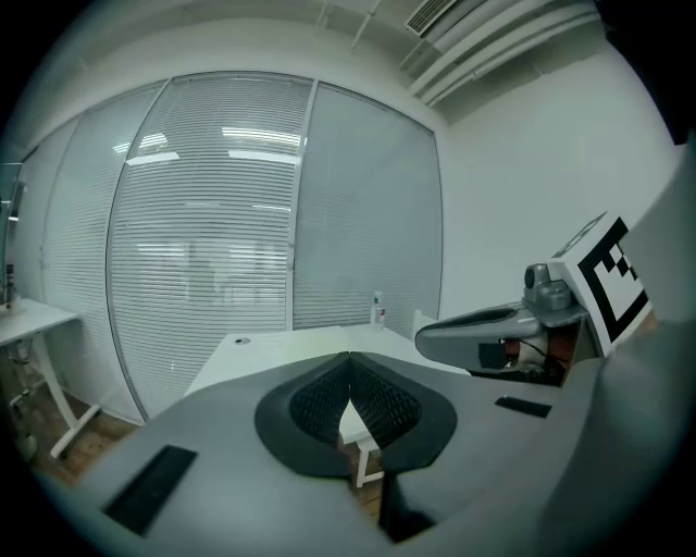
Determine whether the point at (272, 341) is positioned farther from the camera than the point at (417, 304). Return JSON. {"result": false}
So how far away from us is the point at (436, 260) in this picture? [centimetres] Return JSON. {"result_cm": 118.5}
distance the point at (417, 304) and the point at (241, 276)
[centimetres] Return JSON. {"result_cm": 109.1}
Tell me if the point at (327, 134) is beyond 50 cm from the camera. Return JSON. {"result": true}
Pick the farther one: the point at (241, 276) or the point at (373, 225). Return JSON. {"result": "point at (373, 225)"}
